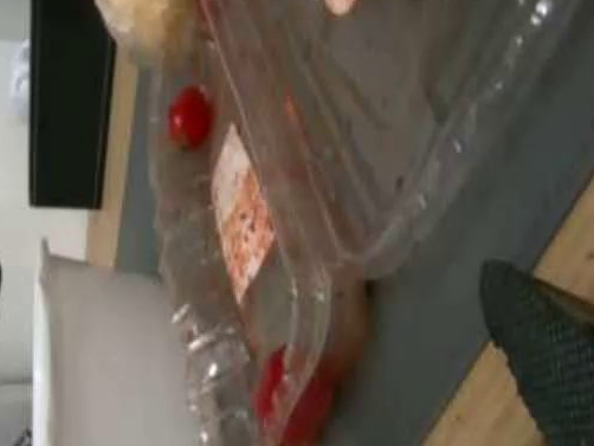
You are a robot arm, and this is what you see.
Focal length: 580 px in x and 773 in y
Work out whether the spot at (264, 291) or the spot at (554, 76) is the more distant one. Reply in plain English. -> the spot at (264, 291)
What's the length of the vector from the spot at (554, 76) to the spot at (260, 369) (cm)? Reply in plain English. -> About 13 centimeters apart.
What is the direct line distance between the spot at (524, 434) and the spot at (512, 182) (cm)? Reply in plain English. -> About 5 centimeters apart.
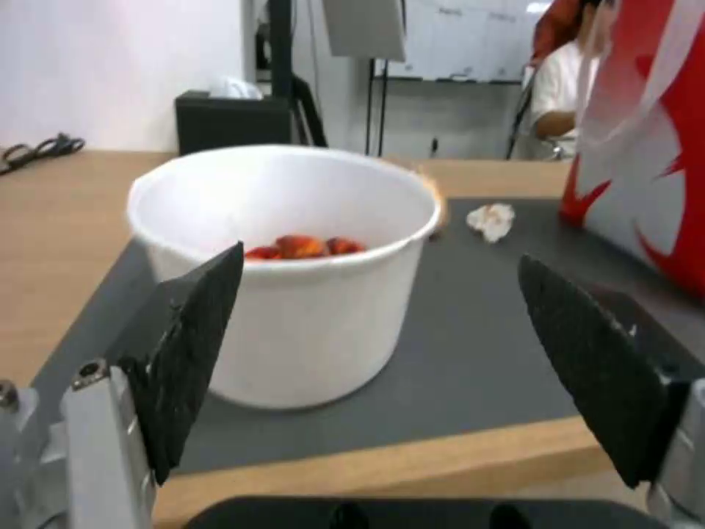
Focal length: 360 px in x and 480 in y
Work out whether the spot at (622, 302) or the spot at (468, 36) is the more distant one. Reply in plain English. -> the spot at (468, 36)
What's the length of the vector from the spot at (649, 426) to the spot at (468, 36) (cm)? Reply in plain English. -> About 326 centimeters apart.
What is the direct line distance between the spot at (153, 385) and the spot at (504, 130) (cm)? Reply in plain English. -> About 370 centimeters apart.
